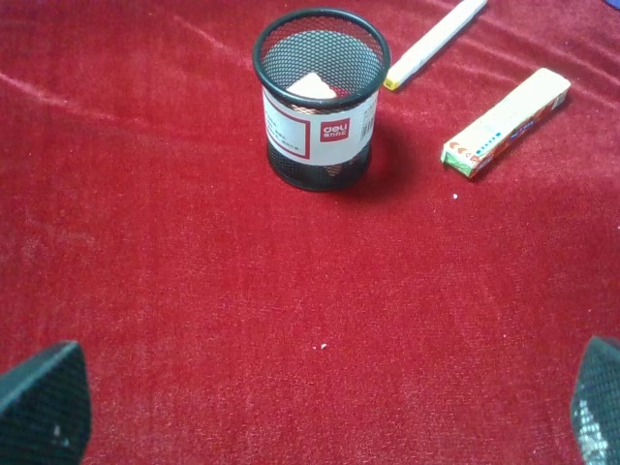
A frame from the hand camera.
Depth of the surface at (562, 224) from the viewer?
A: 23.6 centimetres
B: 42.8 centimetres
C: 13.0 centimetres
B: 42.8 centimetres
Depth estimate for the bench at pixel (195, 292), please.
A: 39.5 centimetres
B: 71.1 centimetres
A: 39.5 centimetres
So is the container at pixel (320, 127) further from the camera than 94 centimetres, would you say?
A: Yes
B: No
B: No
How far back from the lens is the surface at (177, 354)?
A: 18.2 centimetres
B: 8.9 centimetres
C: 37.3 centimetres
C: 37.3 centimetres
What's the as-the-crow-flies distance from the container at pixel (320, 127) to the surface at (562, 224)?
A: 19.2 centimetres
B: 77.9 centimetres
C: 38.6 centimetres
A: 19.2 centimetres
